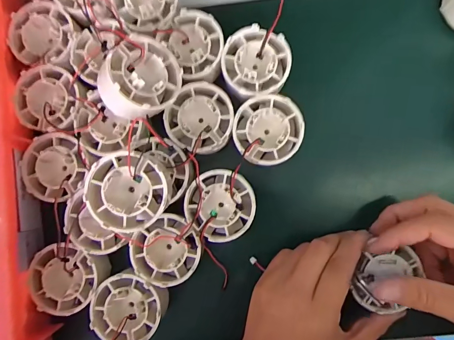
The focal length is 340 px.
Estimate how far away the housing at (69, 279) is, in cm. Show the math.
Edge pixels: (28, 272), (110, 272)
Actual size ≈ 6.5 cm
Size in the image = 110 - 28 = 82 px
Depth = focal length · actual size / size in the image = 340 · 6.5 / 82 = 27.0 cm
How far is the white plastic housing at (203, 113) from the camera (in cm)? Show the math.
Edge pixels: (198, 81), (198, 154)
Actual size ≈ 5.6 cm
Size in the image = 154 - 81 = 73 px
Depth = focal length · actual size / size in the image = 340 · 5.6 / 73 = 26.1 cm
